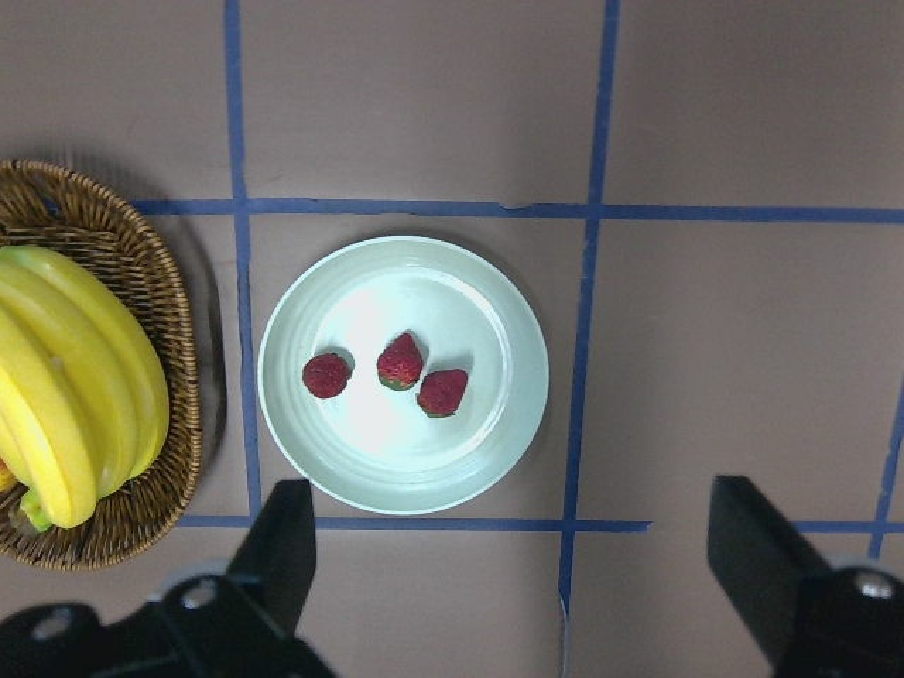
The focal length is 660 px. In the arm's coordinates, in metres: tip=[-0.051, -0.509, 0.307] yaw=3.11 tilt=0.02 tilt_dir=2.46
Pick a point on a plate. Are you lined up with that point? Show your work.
Plate: pixel (480, 297)
Where the gripper would land: (482, 299)
Gap right in the image ≈ -0.002 m
Gap up in the image ≈ 0.001 m
Image right, in the arm's axes = (cos(yaw), sin(yaw)) = (cos(3.11), sin(3.11)) = (-1.000, 0.032)
Image up, in the arm's axes = (-sin(yaw), cos(yaw)) = (-0.032, -1.000)
Move = gap right × image right + gap up × image up = -0.002 × (-1.000, 0.032) + 0.001 × (-0.032, -1.000) = (0.002, -0.001) m
New position = tip + move = (-0.051, -0.509) + (0.002, -0.001) = (-0.049, -0.510) m
Length of the move = √(0.002² + (-0.001)²) = 0.002 m
Lined up (within 0.02 m)? 0.002 < 0.02, so yes
